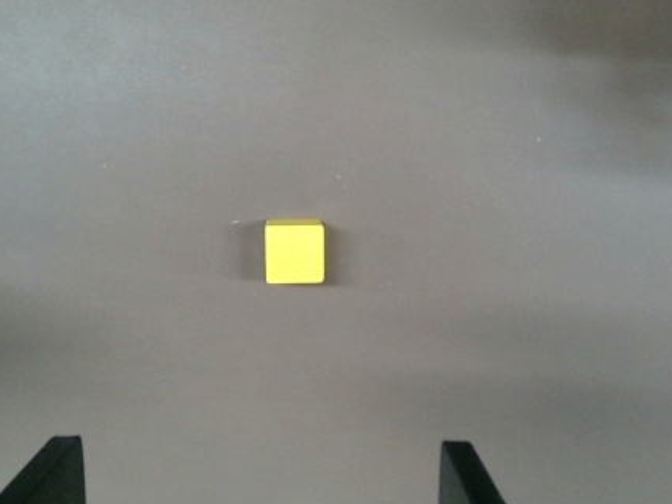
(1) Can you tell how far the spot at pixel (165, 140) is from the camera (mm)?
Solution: 542
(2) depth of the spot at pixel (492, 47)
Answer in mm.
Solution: 536
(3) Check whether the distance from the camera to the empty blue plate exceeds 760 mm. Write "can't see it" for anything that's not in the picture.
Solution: can't see it
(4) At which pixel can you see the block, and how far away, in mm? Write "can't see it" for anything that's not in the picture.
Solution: (295, 252), 509 mm
